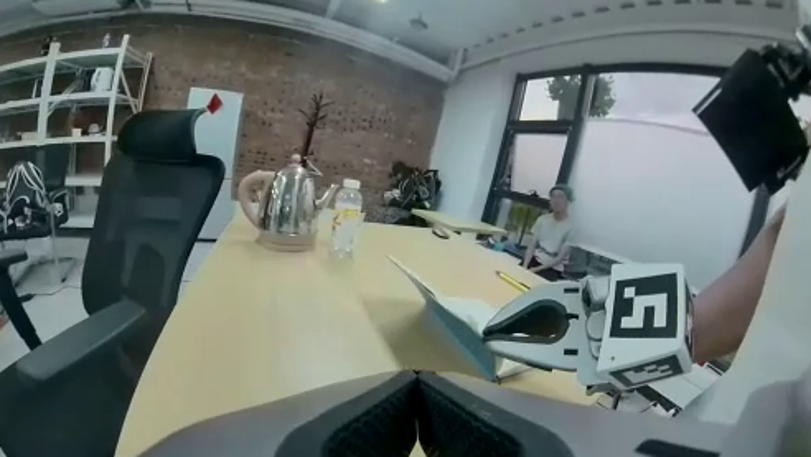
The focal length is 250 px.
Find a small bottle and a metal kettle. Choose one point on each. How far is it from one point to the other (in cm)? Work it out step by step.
Small bottle: pixel (348, 198), depth ≈ 59.5 cm
Metal kettle: pixel (282, 203), depth ≈ 57.3 cm
Offset across the image ≈ 16.6 cm
Depth offset = 59.5 − 57.3 = 2.2 cm
Distance = √(offset across the image² + depth offset²) = √(16.6² + 2.2²) = 16.7 cm
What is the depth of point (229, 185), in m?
2.14
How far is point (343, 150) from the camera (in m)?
3.13
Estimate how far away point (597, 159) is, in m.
2.02
